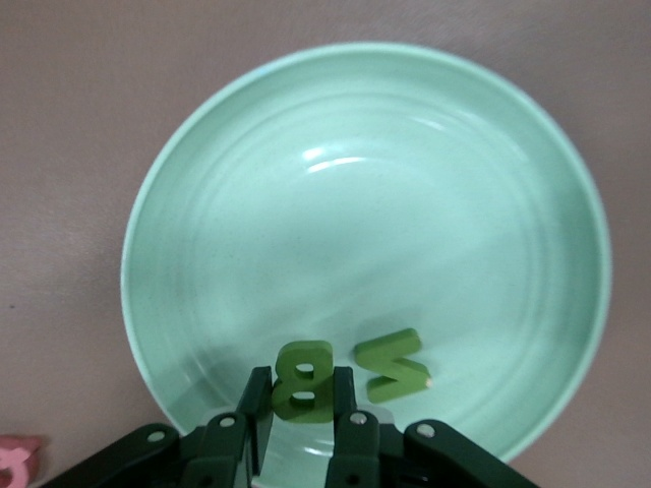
estimated width of the mint green plate (cm): 19.2
the green Z-shaped letter depth value (cm): 18.6
